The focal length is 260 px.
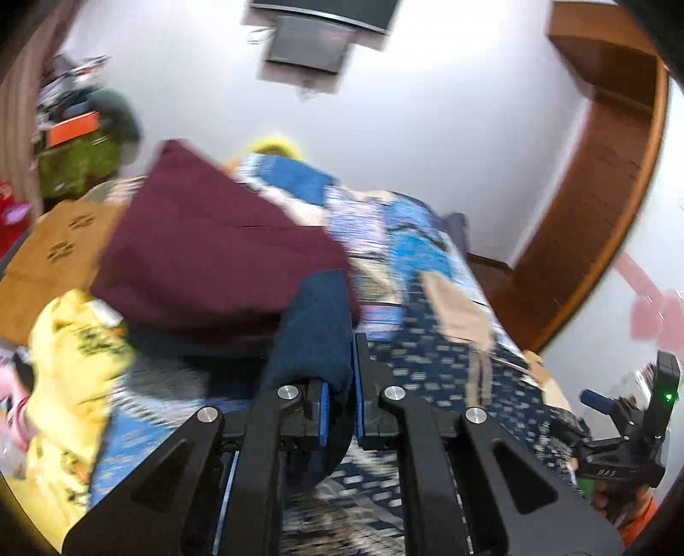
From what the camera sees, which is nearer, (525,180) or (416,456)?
(416,456)

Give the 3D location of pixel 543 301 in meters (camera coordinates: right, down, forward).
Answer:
(1.598, 0.201, 1.644)

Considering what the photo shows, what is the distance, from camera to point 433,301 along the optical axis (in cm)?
44.8

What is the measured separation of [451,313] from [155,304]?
0.442 meters

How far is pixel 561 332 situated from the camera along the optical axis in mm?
993

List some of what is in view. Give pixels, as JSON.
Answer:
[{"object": "jacket", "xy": [316, 334]}]

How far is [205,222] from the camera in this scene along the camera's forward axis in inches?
9.44

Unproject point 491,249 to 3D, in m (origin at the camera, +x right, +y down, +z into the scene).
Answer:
(1.262, -0.226, 1.972)

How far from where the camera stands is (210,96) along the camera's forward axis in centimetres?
101.4

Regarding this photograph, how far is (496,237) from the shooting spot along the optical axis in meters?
1.893

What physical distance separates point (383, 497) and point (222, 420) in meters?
0.212

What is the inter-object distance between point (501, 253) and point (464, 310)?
78.07 inches

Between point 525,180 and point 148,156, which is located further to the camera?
point 525,180

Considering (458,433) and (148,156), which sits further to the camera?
(148,156)

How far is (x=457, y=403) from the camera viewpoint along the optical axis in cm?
30.2

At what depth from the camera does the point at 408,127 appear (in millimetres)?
1290

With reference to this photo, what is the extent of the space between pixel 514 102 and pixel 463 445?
1984 millimetres

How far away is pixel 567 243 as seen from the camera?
146.3cm
